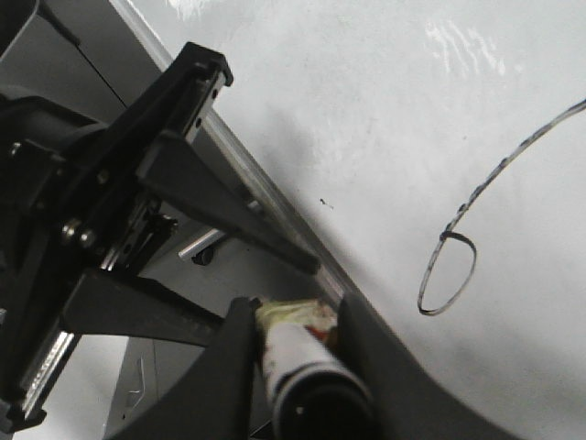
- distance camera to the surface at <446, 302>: 8.3 in
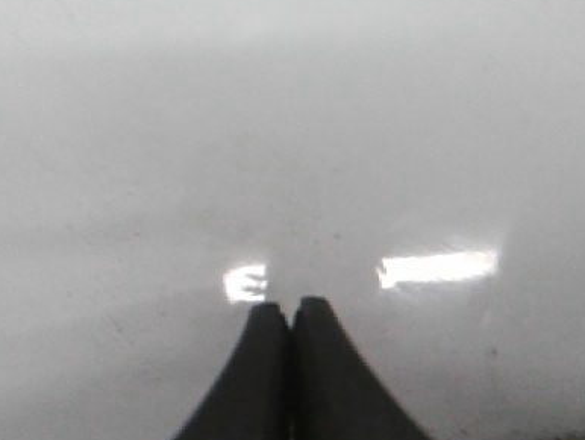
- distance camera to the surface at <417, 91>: 6.0 in
